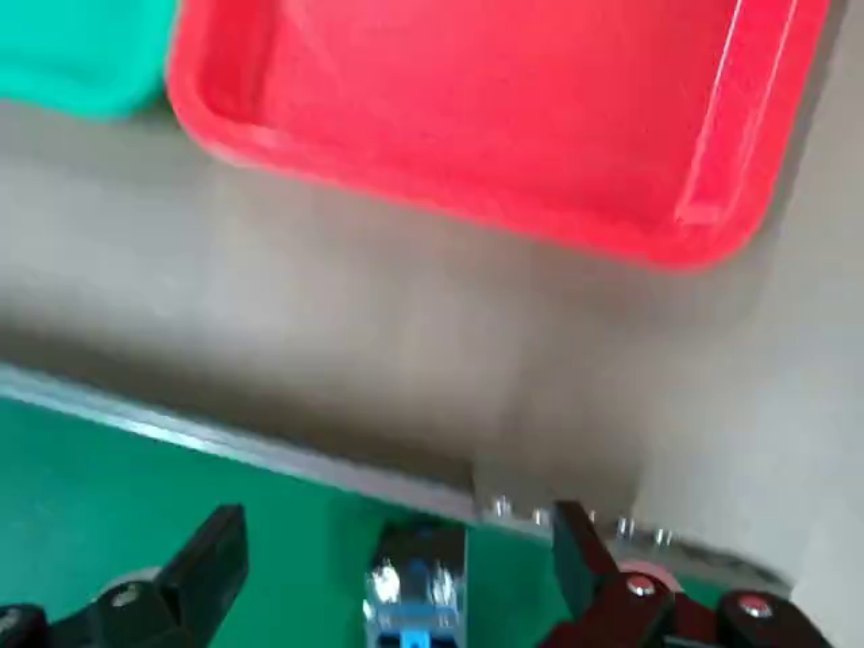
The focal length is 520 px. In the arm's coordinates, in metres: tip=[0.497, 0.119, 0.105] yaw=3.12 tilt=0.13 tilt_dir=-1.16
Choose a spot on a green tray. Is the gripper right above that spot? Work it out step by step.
Green tray: pixel (83, 57)
Where the gripper would land: (428, 438)
Offset right in the image ≈ -0.171 m
Offset up in the image ≈ 0.192 m
Image right, in the arm's axes = (cos(yaw), sin(yaw)) = (cos(3.12), sin(3.12)) = (-1.000, 0.022)
Image up, in the arm's axes = (-sin(yaw), cos(yaw)) = (-0.022, -1.000)
Move = offset right × image right + offset up × image up = -0.171 × (-1.000, 0.022) + 0.192 × (-0.022, -1.000) = (0.167, -0.196) m
Target = tip + move = (0.497, 0.119) + (0.167, -0.196) = (0.664, -0.077) m
Distance to move = √(0.167² + (-0.196)²) = 0.257 m
Lined up (within 0.02 m)? 0.257 ≥ 0.02, so no
